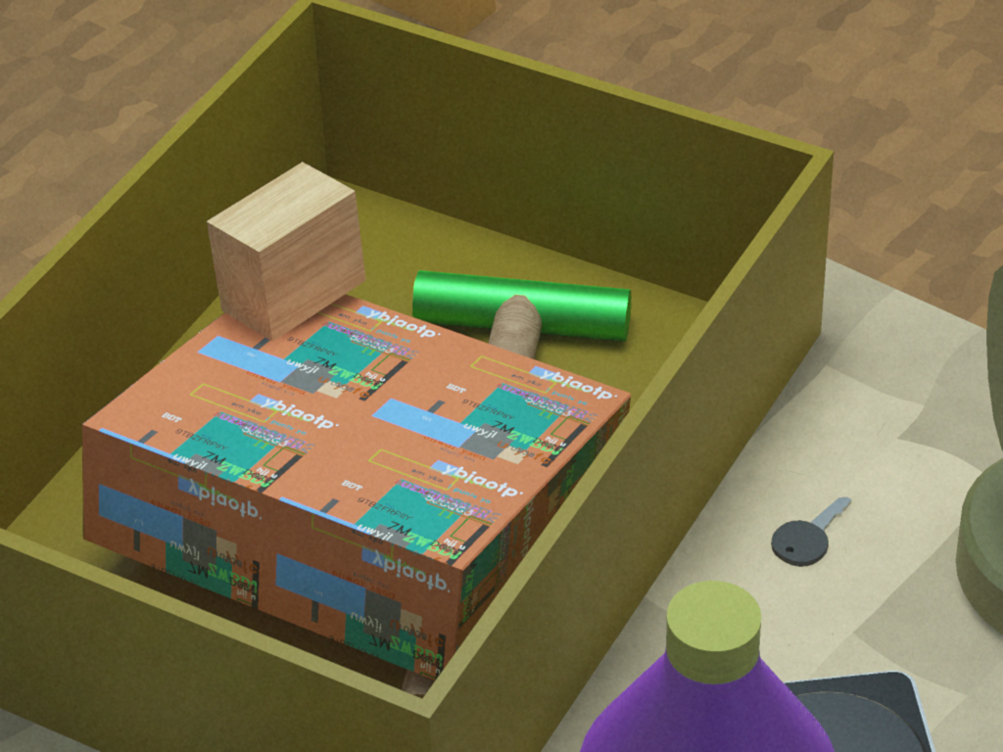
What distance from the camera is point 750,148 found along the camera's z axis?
1370mm

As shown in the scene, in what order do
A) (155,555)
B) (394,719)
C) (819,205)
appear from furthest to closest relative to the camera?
1. (819,205)
2. (155,555)
3. (394,719)

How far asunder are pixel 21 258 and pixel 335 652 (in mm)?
1498

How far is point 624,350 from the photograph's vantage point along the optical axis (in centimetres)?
142.8

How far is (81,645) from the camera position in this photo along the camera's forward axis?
1.20 m

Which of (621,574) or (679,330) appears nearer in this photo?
(621,574)

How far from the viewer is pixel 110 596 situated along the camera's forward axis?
1.16 meters

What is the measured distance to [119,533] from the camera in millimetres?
1279

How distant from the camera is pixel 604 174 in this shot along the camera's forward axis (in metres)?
1.43

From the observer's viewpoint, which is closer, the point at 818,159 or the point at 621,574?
the point at 621,574

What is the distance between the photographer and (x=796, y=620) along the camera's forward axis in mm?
1295

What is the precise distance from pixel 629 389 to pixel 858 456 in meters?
0.12

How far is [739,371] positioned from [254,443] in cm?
23.9

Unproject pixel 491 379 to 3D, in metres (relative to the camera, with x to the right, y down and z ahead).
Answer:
(-0.005, 0.002, 1.314)

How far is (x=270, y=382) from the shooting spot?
129.8 cm

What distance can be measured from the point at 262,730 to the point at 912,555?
1.111 feet

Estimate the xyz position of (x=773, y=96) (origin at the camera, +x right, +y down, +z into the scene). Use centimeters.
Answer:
(28.0, -28.8, 286.6)
